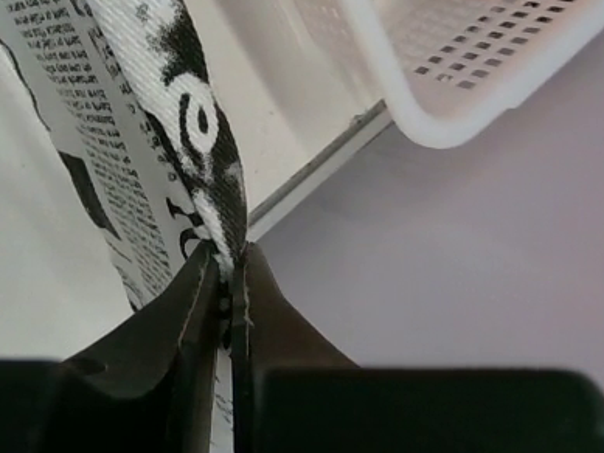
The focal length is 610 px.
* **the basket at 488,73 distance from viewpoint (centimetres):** 29.8
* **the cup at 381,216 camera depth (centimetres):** can't see any cup
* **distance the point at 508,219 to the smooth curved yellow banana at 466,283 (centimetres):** no smooth curved yellow banana in this image
